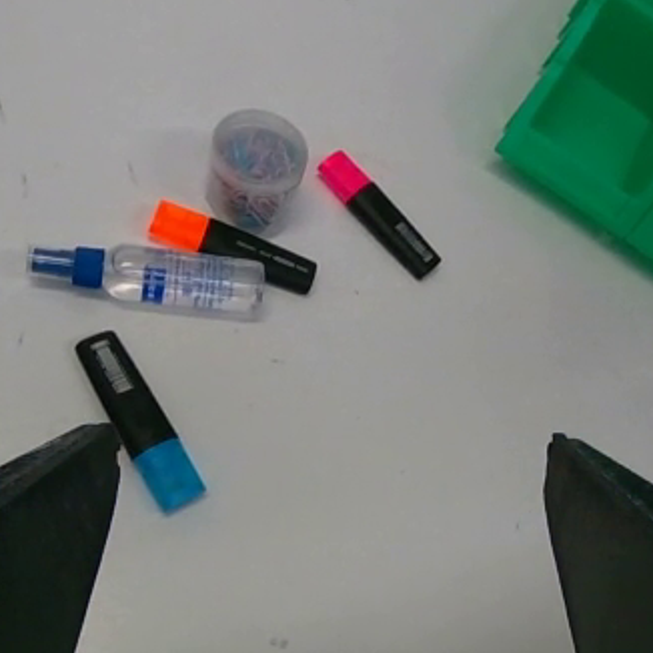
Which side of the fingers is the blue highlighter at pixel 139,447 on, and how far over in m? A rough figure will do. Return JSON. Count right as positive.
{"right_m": -0.11}
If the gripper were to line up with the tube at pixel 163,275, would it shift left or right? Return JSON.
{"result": "left"}
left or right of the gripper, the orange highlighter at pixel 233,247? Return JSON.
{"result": "left"}
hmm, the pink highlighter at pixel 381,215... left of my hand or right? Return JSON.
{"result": "right"}
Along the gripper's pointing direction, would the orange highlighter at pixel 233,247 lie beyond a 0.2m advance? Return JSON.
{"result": true}
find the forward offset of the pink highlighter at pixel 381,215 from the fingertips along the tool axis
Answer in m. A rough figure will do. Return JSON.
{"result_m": 0.33}
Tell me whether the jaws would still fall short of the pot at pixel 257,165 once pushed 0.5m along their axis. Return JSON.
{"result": false}
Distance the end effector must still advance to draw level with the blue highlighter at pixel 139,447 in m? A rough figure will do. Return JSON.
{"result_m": 0.14}
